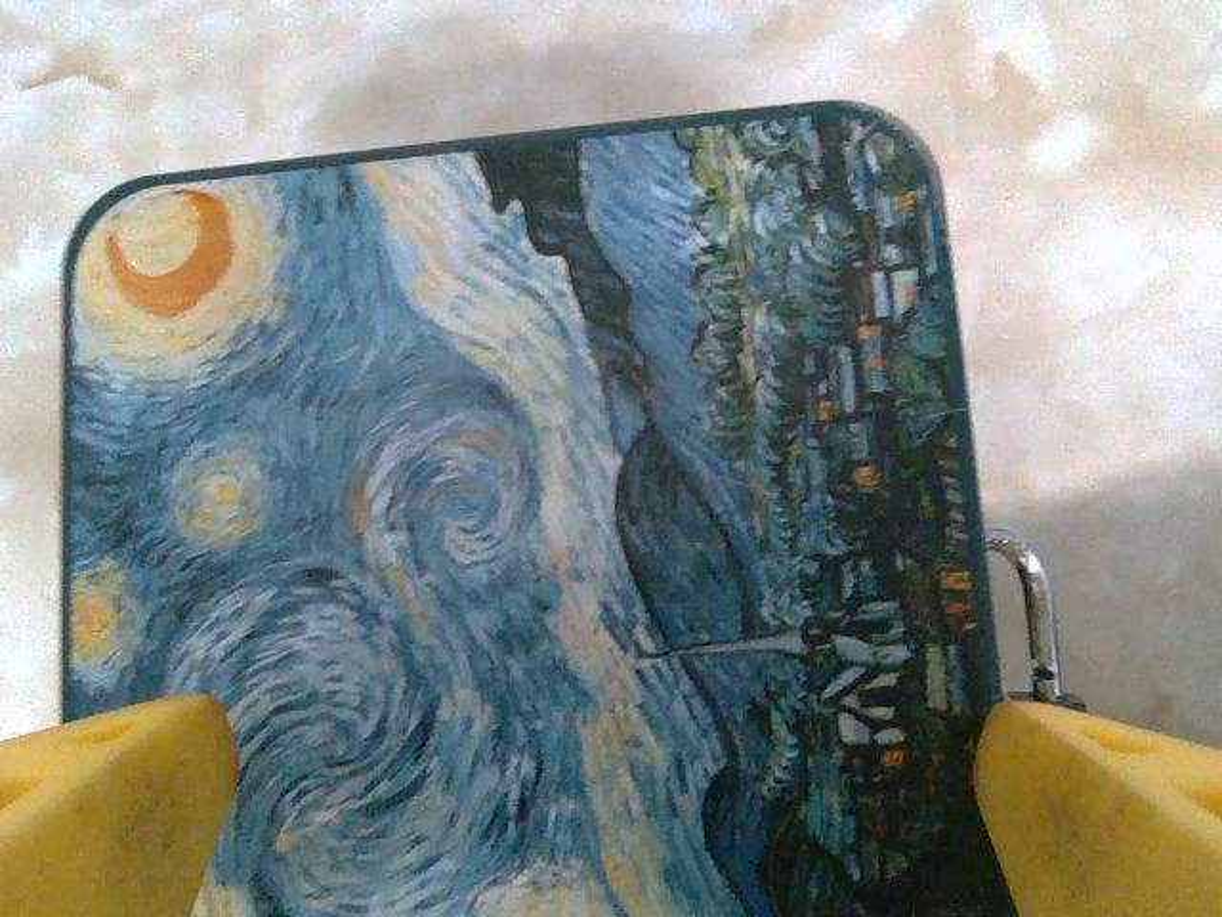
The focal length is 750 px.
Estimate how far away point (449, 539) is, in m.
0.10
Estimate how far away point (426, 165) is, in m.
0.11
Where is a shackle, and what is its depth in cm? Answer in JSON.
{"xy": [1032, 608], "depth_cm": 16.4}
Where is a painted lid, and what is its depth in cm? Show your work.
Location: (518, 497)
Edges: (64, 560), (979, 505)
Apparent size = √((979 - 64)² + (560 - 505)²) = 917 px
True size ≈ 12.8 cm
Depth = focal length · true size / apparent size = 750 · 12.8 / 917 = 10.5 cm
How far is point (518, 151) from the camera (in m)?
0.11
